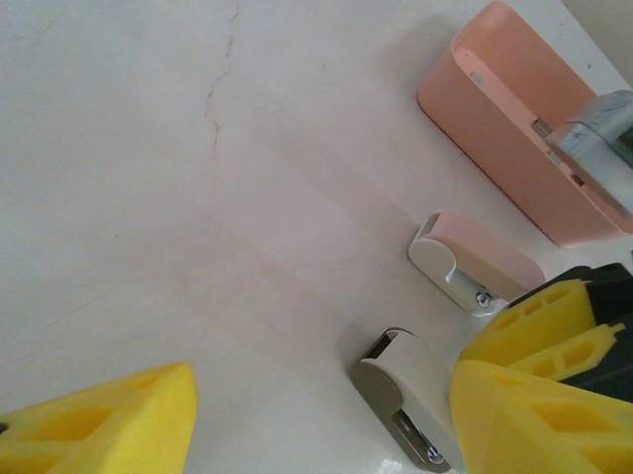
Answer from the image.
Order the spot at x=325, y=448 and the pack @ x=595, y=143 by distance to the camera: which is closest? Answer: the pack @ x=595, y=143
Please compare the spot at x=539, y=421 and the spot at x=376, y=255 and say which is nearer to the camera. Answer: the spot at x=539, y=421
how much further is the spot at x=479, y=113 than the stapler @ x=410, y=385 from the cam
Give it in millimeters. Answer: approximately 96 mm
